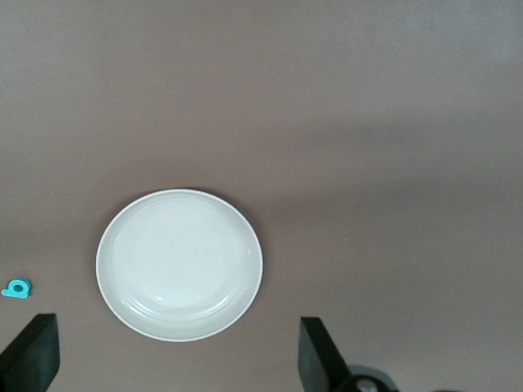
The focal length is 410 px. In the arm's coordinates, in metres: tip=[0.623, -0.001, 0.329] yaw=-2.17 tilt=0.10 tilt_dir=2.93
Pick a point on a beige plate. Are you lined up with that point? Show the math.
Beige plate: pixel (179, 264)
Where the gripper would land: (186, 167)
Error right in the picture ≈ -0.012 m
Error up in the picture ≈ -0.122 m
Picture right, in the arm's axes = (cos(yaw), sin(yaw)) = (cos(-2.17), sin(-2.17)) = (-0.564, -0.826)
Picture up, in the arm's axes = (-sin(yaw), cos(yaw)) = (0.826, -0.564)
Move = error right × picture right + error up × picture up = -0.012 × (-0.564, -0.826) + (-0.122) × (0.826, -0.564) = (-0.094, 0.079) m
Target = tip + move = (0.623, -0.001) + (-0.094, 0.079) = (0.529, 0.078) m
Length of the move = √((-0.094)² + 0.079²) = 0.123 m
Lined up (within 0.02 m)? 0.123 ≥ 0.02, so no
